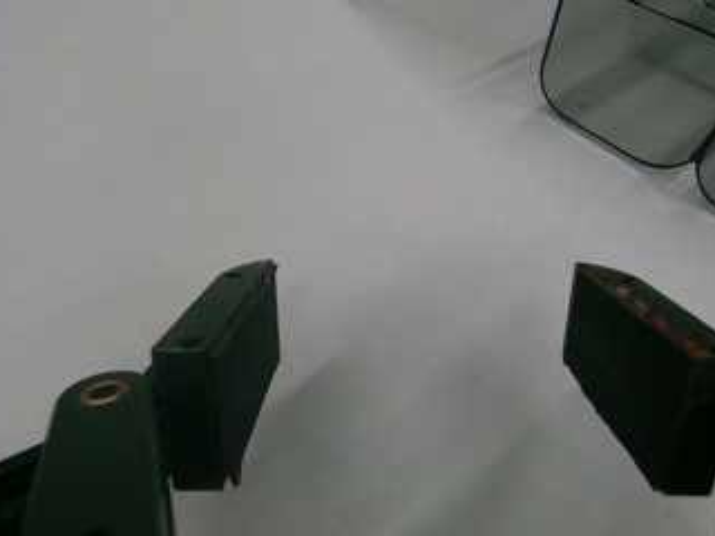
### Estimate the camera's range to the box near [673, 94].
5.2 inches

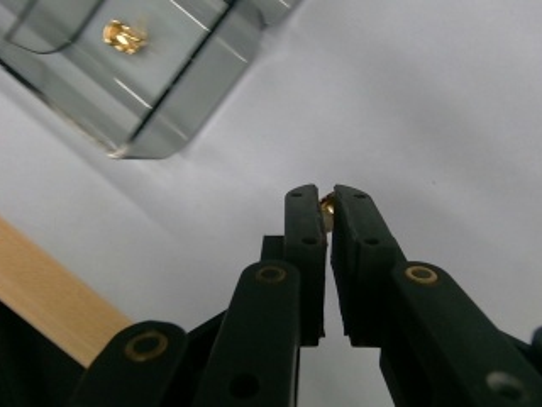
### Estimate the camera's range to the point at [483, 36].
5.2 inches

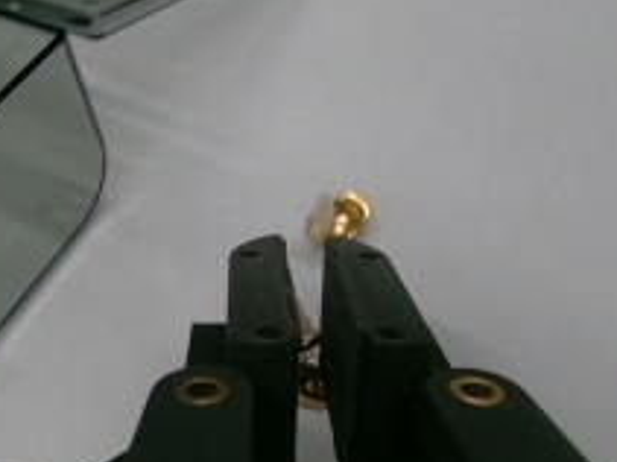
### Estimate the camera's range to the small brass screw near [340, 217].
5.6 inches

